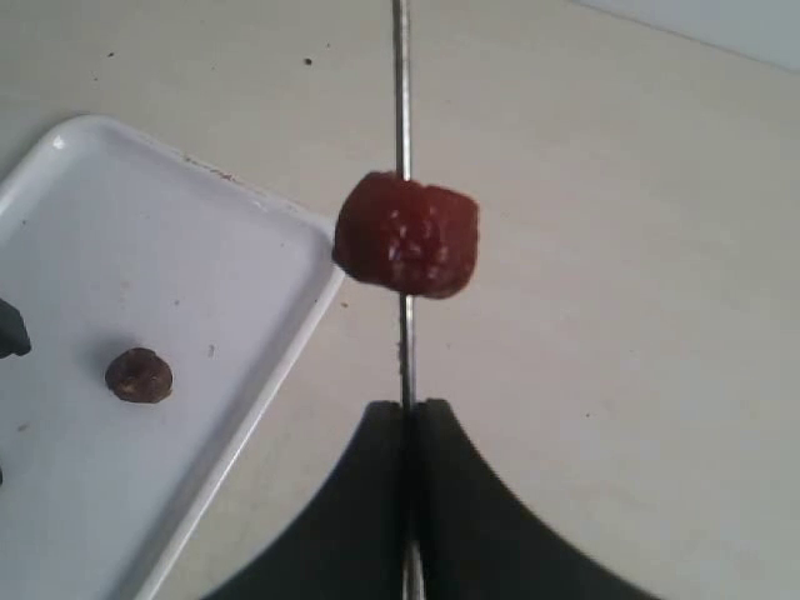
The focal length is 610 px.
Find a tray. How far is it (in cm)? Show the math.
Pixel: (134, 244)
Opposite edges: (170, 149), (170, 565)
Size in the image = 565 - 149 = 416 px
Physical size: about 21.3 cm
Distance from the camera = focal length * physical size / size in the image = 610 * 21.3 / 416 = 31.2 cm
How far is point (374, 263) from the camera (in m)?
0.099
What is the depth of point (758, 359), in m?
0.299
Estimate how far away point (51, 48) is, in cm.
38.7
